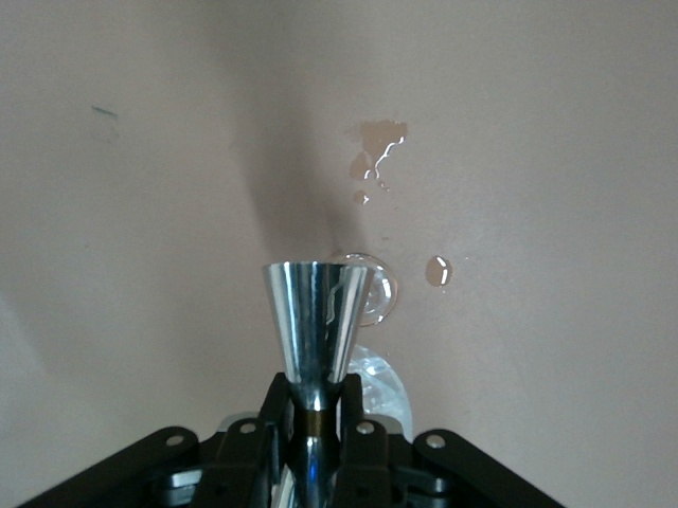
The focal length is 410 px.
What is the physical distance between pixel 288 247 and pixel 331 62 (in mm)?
142

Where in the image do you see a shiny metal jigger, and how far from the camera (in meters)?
(317, 323), 0.132 meters

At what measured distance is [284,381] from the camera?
15.0cm

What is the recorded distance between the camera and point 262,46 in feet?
0.904

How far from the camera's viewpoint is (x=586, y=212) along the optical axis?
302 millimetres

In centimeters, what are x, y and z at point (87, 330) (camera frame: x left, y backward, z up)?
(24.7, -39.5, -7.0)

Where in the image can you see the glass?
[378,296]

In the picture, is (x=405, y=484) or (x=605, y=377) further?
(x=605, y=377)

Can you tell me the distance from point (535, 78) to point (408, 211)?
122 mm

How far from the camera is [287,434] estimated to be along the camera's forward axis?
143 mm

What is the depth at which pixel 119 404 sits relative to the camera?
43.4cm

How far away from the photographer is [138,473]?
3.84 inches

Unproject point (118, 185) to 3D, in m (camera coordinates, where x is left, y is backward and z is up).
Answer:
(0.180, -0.328, 0.059)

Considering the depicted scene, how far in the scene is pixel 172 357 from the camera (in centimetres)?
39.9

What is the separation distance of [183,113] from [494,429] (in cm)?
39.4

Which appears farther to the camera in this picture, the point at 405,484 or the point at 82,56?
the point at 82,56

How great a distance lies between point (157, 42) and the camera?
0.281 meters

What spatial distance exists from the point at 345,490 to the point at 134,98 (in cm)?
31.0

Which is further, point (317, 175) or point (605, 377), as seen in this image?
point (605, 377)
